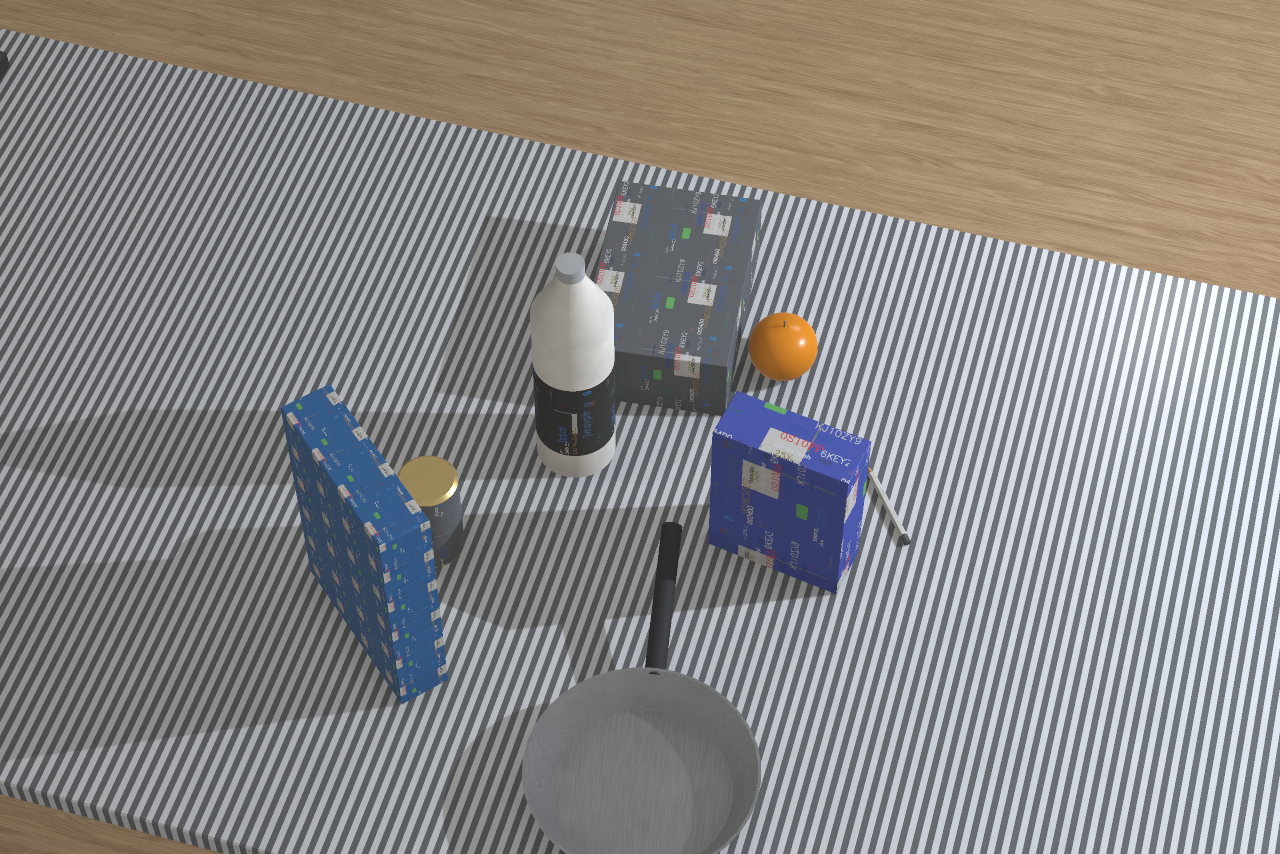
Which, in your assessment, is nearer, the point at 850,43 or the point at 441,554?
the point at 441,554

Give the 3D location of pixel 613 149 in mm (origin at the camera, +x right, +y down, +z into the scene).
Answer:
(-41, -432, 3974)

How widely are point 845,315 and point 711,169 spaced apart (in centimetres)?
101.9

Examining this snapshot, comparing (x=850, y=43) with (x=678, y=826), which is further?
(x=850, y=43)

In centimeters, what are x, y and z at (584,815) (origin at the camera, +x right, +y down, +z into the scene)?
(-5.6, 39.1, 257.2)

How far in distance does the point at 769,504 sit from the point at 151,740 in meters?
0.684

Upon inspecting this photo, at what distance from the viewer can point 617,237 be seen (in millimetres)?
2926

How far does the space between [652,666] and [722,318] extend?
0.437 metres

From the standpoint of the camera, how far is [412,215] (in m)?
3.068

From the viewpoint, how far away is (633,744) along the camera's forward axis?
103.22 inches

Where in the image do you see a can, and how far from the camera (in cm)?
[437,503], 266.5 cm

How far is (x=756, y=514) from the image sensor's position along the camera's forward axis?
2693mm

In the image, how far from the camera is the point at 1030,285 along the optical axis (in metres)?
3.001

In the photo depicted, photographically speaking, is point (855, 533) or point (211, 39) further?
point (211, 39)

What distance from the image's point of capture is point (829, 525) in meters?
2.647

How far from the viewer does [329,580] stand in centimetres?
269.3

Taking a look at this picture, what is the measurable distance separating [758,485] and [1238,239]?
4.856 ft

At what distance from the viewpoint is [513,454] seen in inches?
112.27
